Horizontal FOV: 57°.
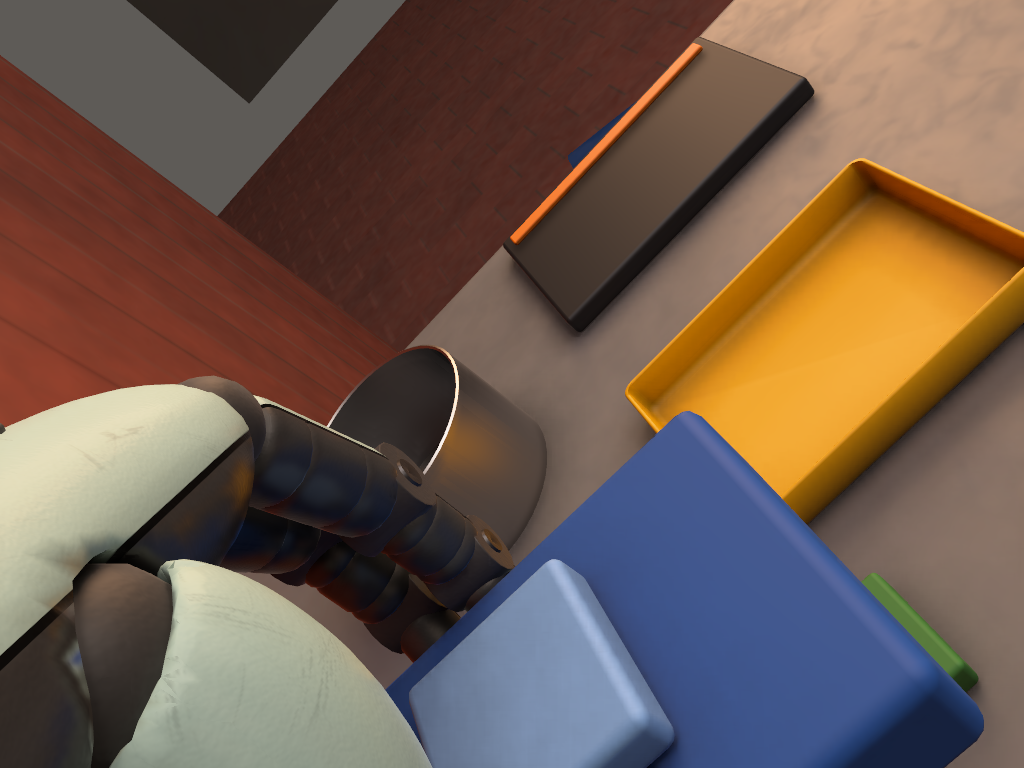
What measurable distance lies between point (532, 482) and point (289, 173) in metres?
4.00

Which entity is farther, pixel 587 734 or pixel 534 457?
pixel 534 457

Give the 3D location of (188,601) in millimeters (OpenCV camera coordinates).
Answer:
(-26, 17, 75)

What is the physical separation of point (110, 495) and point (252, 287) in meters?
2.08

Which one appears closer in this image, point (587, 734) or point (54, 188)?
point (587, 734)

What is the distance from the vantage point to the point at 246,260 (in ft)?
7.24

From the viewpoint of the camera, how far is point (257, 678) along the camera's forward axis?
0.242 ft

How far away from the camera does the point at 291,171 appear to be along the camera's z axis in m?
4.36

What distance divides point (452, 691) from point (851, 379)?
42.9 cm

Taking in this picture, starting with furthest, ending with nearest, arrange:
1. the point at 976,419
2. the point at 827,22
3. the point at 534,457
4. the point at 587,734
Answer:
the point at 827,22
the point at 534,457
the point at 976,419
the point at 587,734

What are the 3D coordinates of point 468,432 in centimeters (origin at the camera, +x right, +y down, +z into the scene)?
(-2.8, 3.1, 60.6)

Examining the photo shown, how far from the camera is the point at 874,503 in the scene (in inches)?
18.54

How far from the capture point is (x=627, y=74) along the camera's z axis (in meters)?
2.70

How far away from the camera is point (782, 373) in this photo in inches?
21.75

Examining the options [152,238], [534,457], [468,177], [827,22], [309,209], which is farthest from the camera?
[309,209]

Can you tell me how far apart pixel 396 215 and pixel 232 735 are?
10.770ft

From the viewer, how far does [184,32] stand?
5.35m

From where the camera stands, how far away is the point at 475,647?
13.9cm

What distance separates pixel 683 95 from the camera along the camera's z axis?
75.7 centimetres

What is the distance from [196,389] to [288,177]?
4448 mm

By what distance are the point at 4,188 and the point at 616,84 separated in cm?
172.8

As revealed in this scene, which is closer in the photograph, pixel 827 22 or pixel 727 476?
pixel 727 476

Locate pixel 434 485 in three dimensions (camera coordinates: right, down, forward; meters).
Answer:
(-0.048, 0.063, 0.592)
